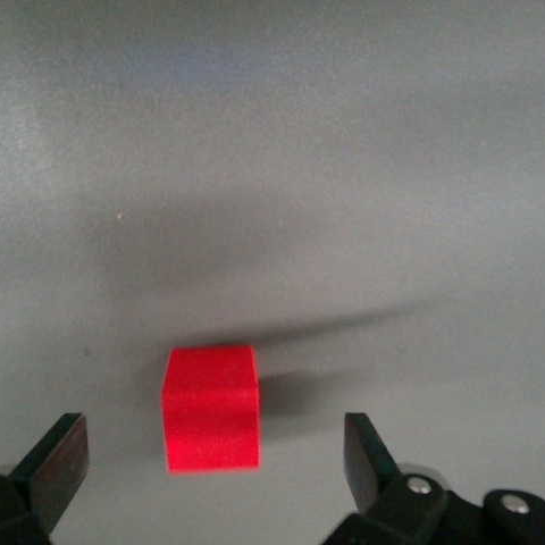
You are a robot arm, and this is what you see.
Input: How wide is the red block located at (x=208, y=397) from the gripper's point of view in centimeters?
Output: Looks like 3.4cm.
